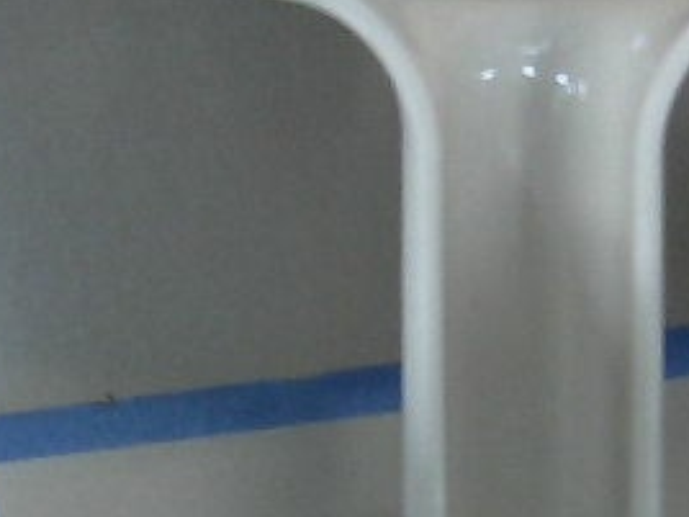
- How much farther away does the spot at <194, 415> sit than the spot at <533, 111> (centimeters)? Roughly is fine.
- 8 cm
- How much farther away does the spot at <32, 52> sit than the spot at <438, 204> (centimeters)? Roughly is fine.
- 8 cm
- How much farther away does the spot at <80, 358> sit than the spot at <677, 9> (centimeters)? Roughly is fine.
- 9 cm
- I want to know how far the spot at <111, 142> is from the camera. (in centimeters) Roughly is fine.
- 23 cm
